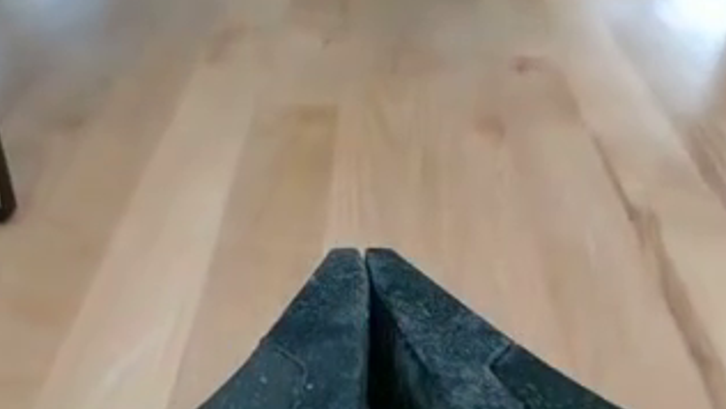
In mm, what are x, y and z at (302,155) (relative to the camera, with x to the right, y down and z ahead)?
(-33, -26, 390)

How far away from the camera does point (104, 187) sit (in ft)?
1.174

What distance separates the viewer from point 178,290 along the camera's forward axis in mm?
300

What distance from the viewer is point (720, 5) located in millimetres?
589

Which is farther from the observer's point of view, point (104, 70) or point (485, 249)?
point (104, 70)

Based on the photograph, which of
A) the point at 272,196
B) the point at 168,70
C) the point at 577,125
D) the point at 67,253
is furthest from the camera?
the point at 168,70

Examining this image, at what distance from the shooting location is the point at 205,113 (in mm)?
420

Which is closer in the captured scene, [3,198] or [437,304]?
[437,304]

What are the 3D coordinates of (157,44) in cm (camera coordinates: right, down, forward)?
(-14.2, -11.0, 49.6)

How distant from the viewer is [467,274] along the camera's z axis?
0.318 meters

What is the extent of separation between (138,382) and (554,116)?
0.915 feet

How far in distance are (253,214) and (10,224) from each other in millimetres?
112

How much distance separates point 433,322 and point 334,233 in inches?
10.12

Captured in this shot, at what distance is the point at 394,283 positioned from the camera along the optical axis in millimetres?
93

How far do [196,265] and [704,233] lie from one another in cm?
22.6

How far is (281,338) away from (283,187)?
291 mm

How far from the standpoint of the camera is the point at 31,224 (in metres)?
0.331

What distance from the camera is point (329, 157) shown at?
0.389 meters

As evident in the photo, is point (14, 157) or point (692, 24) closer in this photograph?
point (14, 157)

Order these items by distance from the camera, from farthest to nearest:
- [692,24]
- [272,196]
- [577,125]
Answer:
[692,24] → [577,125] → [272,196]

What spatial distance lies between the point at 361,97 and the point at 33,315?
0.231m

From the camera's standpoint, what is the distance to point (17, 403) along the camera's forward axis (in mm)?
251

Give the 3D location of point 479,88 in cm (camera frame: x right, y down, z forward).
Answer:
(6.9, -7.1, 46.0)
